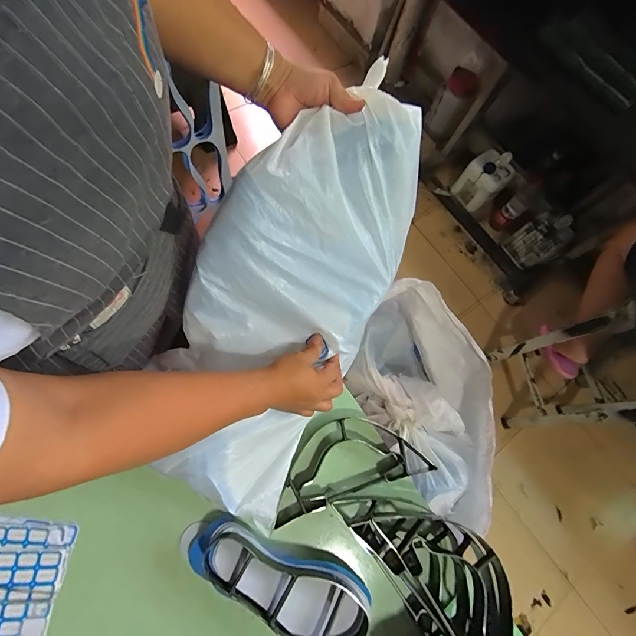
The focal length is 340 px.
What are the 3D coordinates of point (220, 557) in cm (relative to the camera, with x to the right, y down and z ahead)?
(-13.7, 33.6, 48.3)

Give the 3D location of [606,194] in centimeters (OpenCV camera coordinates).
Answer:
(107.2, -45.7, 127.9)

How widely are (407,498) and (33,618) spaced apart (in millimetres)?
553

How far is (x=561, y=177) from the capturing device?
59.41 inches

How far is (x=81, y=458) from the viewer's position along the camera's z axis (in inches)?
9.85

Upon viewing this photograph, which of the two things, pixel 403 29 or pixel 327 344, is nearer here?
pixel 327 344

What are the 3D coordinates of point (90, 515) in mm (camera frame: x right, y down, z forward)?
(-340, 295, 515)

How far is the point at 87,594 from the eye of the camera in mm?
486

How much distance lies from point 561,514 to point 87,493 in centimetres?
158.9

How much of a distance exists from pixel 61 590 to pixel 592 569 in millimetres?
1636

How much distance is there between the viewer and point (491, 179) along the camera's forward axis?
4.979ft

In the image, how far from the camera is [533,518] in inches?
51.15

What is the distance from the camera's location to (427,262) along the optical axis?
1666mm

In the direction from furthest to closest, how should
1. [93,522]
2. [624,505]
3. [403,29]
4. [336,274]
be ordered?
[403,29]
[624,505]
[93,522]
[336,274]

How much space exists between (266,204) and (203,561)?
49.5 centimetres

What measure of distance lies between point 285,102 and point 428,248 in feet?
4.501

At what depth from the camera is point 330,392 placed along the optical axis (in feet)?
1.577

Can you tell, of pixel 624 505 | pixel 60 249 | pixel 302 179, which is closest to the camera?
pixel 60 249

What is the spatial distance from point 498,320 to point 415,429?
0.994 meters

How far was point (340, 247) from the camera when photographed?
1.452ft

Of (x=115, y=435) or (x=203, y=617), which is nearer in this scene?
(x=115, y=435)

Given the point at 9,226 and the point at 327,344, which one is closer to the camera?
the point at 9,226

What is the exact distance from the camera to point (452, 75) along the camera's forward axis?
160.6 cm
